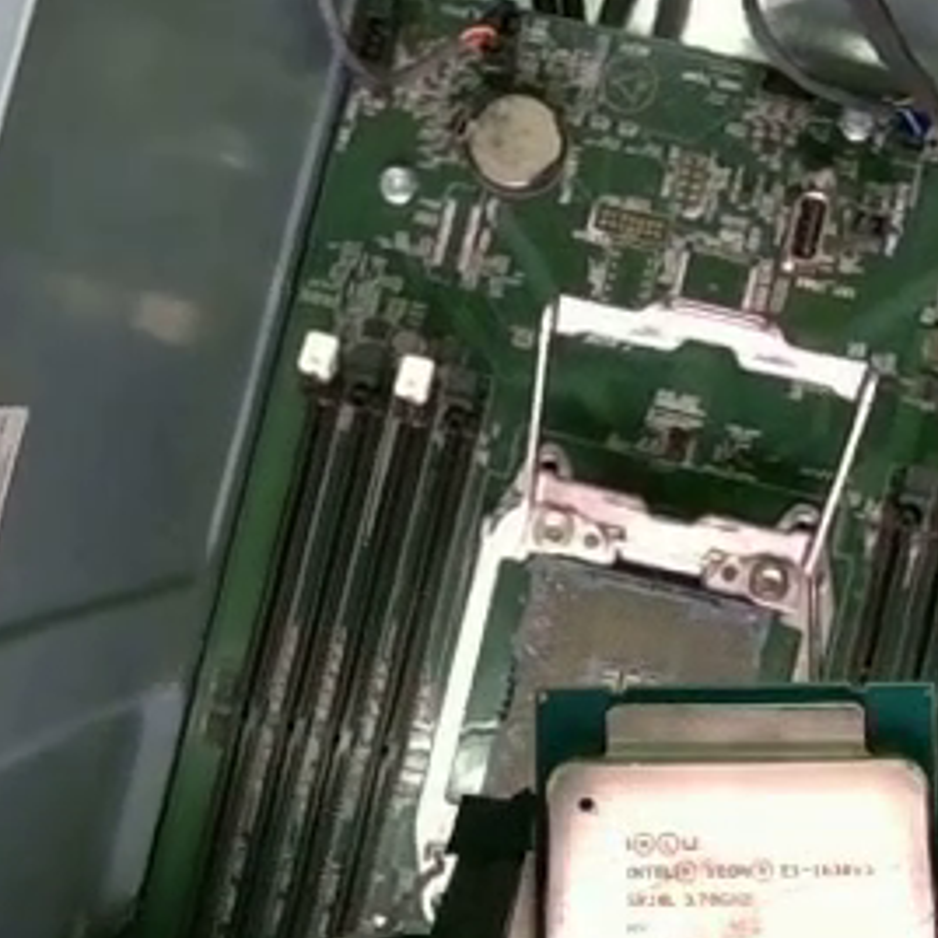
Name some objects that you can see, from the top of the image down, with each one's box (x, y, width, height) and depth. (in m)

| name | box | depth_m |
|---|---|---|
| metal bracket | [518, 298, 360, 367] | 0.286 |
| black memory slot | [326, 399, 154, 535] | 0.293 |
| black memory slot | [833, 494, 87, 188] | 0.288 |

